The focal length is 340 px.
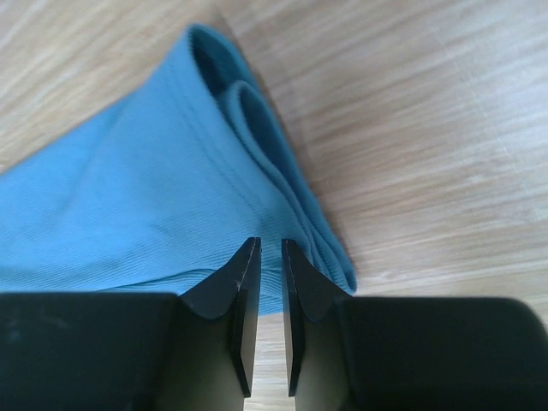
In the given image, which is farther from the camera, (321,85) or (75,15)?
(75,15)

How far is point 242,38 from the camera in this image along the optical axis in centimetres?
13.1

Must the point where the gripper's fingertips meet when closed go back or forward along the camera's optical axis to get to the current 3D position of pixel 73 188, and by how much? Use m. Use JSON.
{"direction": "forward", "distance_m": 0.039}

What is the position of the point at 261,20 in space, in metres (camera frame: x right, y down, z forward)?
(-0.005, -0.070, 0.126)

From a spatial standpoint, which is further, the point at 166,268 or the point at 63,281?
the point at 63,281

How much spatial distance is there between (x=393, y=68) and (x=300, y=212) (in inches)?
2.63

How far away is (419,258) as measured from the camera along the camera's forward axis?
0.149 metres

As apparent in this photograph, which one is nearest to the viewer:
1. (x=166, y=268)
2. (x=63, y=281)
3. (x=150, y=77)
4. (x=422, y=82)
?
(x=422, y=82)

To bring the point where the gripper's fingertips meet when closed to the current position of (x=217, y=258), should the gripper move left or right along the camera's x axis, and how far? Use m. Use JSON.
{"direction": "left", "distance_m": 0.027}

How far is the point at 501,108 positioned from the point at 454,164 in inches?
0.95

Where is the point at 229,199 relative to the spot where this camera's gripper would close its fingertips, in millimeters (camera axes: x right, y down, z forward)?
(-18, -21, 4)

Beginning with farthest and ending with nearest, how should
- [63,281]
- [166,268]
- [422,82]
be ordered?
[63,281]
[166,268]
[422,82]

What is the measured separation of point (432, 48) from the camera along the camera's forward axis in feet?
0.370

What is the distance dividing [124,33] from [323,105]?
0.094 metres

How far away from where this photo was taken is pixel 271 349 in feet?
0.690

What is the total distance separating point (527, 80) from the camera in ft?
0.355

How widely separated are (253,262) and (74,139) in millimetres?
130

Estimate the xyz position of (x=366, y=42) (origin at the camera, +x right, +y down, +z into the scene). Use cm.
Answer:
(3.2, -5.8, 11.8)

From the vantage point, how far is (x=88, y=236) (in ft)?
0.632

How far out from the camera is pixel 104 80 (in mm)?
161

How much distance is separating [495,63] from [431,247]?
0.243 ft

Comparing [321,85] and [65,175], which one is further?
[65,175]

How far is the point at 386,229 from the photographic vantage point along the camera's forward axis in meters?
0.148

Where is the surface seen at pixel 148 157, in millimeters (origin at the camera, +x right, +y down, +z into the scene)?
(-60, -22, 158)

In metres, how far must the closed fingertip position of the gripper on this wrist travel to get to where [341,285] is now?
0.041

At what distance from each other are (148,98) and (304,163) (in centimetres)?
7.4

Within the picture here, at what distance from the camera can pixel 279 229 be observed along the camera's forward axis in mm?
150
